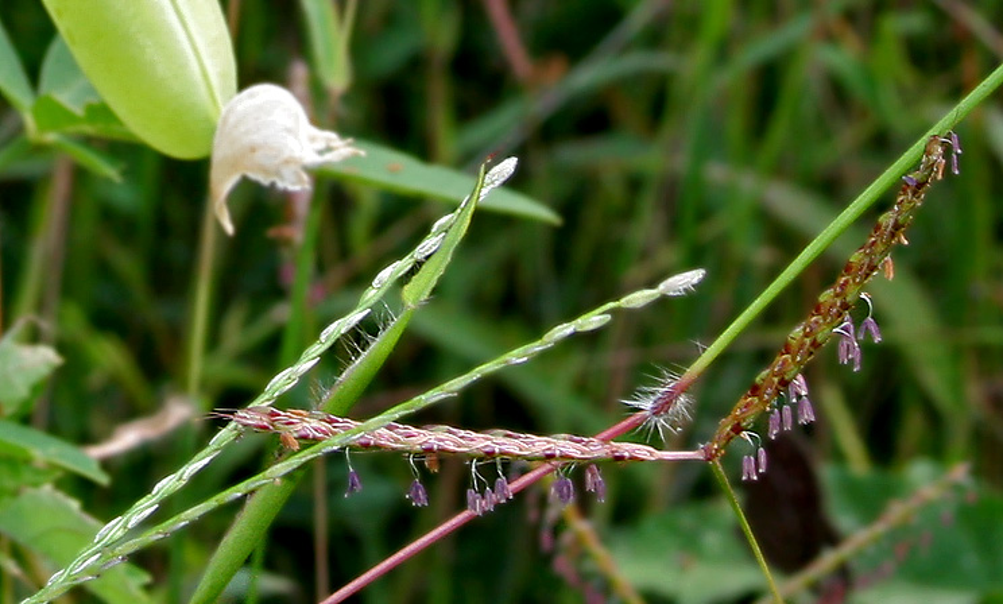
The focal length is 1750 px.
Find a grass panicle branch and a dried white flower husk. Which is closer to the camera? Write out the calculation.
Grass panicle branch: pixel (448, 440), depth: about 14.0 cm
Dried white flower husk: pixel (268, 144), depth: about 18.1 cm
Compare the depths: 14.0 < 18.1
Closer: grass panicle branch
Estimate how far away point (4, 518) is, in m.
0.187
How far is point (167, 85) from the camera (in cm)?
18.0
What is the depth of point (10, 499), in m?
0.188
